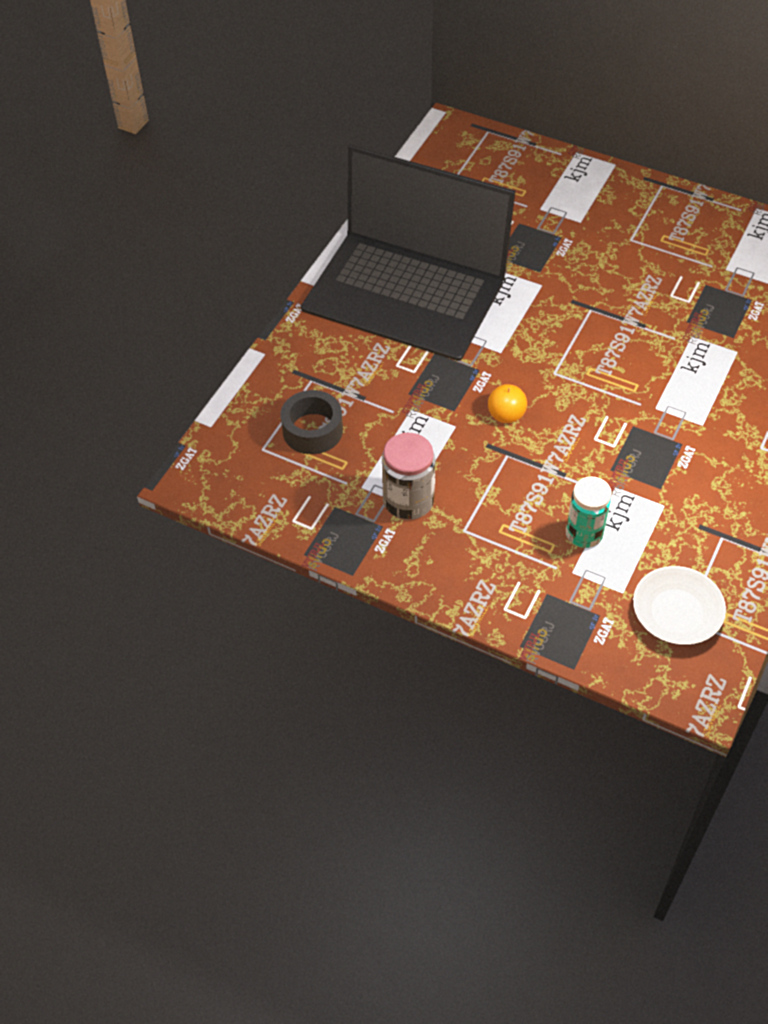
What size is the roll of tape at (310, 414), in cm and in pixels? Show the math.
True span ≈ 11.7 cm
Opposite edges: (309, 390), (314, 454)
Span in pixels = √((314 - 309)² + (454 - 390)²) = 64 px
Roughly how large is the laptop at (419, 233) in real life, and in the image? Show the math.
True span ≈ 32.2 cm
Opposite edges: (389, 338), (439, 169)
Span in pixels = √((439 - 389)² + (338 - 169)²) = 176 px
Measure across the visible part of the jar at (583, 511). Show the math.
True span ≈ 6.2 cm
Opposite edges: (569, 508), (607, 516)
Span in pixels = √((607 - 569)² + (516 - 508)²) = 39 px
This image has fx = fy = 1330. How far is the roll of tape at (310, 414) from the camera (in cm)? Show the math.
Distance from the camera = focal length × true span / span in pixels = 1330 × 11.7 / 64 = 243.1 cm
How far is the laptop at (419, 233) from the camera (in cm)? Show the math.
Distance from the camera = focal length × true span / span in pixels = 1330 × 32.2 / 176 = 243.3 cm
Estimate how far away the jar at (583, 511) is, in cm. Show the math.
Distance from the camera = focal length × true span / span in pixels = 1330 × 6.2 / 39 = 211.4 cm
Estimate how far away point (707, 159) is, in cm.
266.2
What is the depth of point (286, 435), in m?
2.313
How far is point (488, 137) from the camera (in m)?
2.809
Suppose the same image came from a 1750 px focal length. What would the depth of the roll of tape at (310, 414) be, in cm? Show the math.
Distance from the camera = focal length × true span / span in pixels = 1750 × 11.7 / 64 = 319.9 cm
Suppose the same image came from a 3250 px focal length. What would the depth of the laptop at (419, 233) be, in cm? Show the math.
Distance from the camera = focal length × true span / span in pixels = 3250 × 32.2 / 176 = 594.6 cm
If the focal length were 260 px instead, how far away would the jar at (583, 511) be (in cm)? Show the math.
Distance from the camera = focal length × true span / span in pixels = 260 × 6.2 / 39 = 41.3 cm
